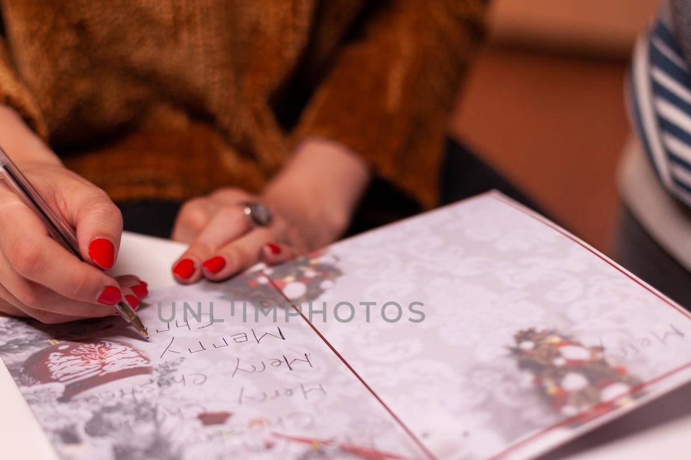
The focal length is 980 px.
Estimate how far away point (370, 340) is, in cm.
43.2
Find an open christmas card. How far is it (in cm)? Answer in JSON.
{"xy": [349, 377], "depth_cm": 41.6}
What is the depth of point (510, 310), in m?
0.43
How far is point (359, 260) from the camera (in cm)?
48.5
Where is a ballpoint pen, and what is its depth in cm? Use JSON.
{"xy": [32, 196], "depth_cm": 43.1}
